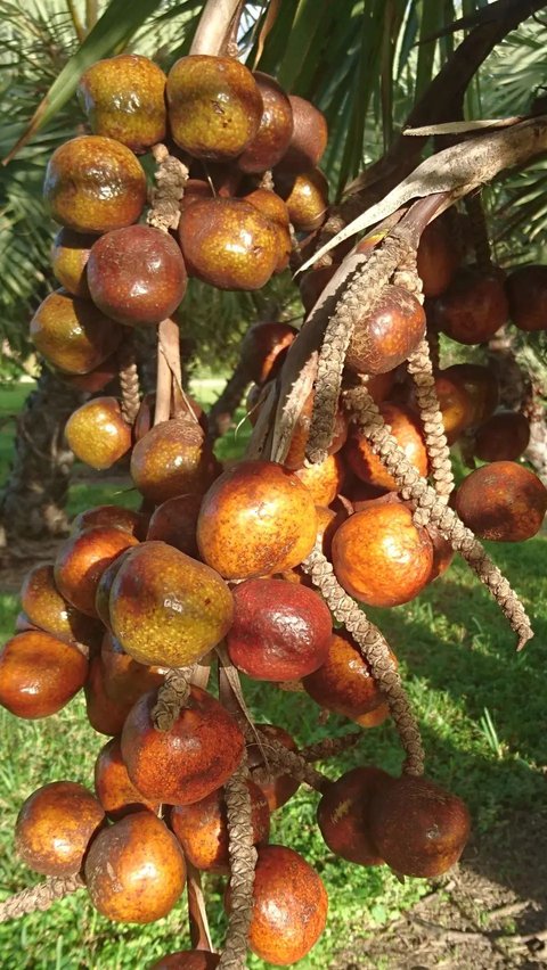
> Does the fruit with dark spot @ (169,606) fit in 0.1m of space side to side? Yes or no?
Yes.
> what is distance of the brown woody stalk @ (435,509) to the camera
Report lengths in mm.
449mm.
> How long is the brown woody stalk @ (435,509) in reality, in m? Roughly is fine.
0.11m.
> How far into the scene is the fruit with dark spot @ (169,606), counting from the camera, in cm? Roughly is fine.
41cm.
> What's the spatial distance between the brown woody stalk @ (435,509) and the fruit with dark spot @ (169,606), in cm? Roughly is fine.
11cm.
